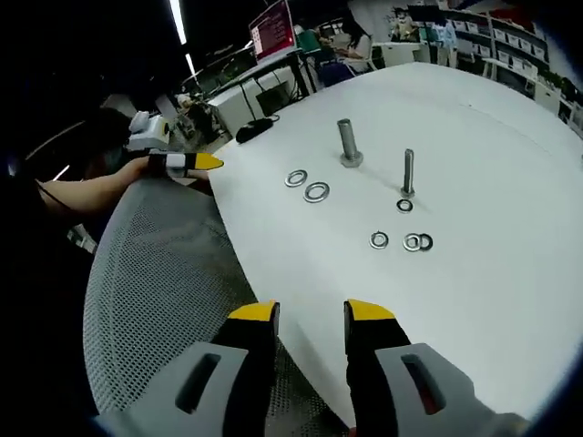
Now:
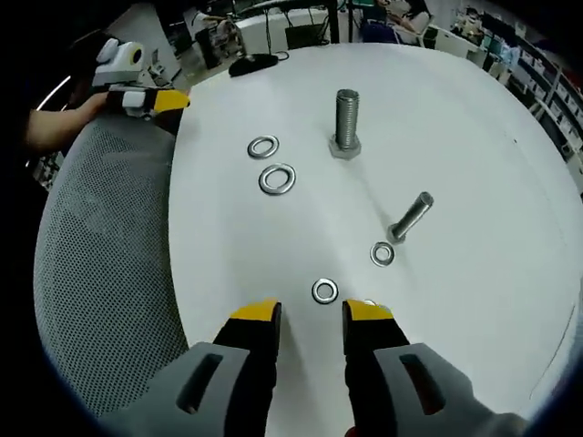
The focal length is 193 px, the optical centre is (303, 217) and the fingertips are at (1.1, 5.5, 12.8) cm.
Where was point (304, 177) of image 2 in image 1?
[333, 185]
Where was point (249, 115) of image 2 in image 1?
[273, 160]
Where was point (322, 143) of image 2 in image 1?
[335, 162]
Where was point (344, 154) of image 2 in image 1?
[353, 163]
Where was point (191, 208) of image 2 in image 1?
[255, 232]
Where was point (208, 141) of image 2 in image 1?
[248, 188]
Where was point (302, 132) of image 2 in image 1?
[319, 160]
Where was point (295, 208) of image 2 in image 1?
[336, 204]
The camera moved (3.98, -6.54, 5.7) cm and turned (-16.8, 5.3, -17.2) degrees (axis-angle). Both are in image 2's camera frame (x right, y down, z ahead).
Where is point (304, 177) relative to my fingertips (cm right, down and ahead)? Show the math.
Same point in image 1: (333, 185)
Lens distortion: small
Corrected for the turn = (333, 185) rotated by (16.8, -5.3, 17.2) degrees = (335, 133)
Shift in y = 133 - 177 = -44 px
Pixels from centre = 133 - 217 = -84 px
Depth = (focal length · move down - pixels from centre · move ahead) / shift = (193 · (-6.54) - (-84) · 5.7) / (-44) = (-1262.22 - (-478.8)) / (-44) = -783.42 / (-44) = 17.8 cm
Right of the camera = (x - centre x) · depth / focal length = (304 - 303) · 17.8 / 193 = 0.1 cm
Down from the camera = (y - centre y) · depth / focal length = (177 - 217) · 17.8 / 193 = -3.7 cm
From the fingertips = (right, down, depth) - fingertips = (0.1, -3.7, 17.8) - (1.1, 5.5, 12.8) = (-1.0, -9.2, 5.0) cm
Would closing now pinch that exact spot? no
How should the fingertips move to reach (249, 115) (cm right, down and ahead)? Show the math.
Same point in image 1: (273, 160)
Lens distortion: too large to triangulate
Estimated depth ≈ 23.6 cm
Right of the camera ≈ -7.6 cm
Down from the camera ≈ -14.4 cm
From the fingertips = (right, down, depth) - fingertips = (-7.6, -14.4, 23.6) - (1.1, 5.5, 12.8) = (-8.7, -19.9, 10.8) cm
Would closing now pinch that exact spot? no
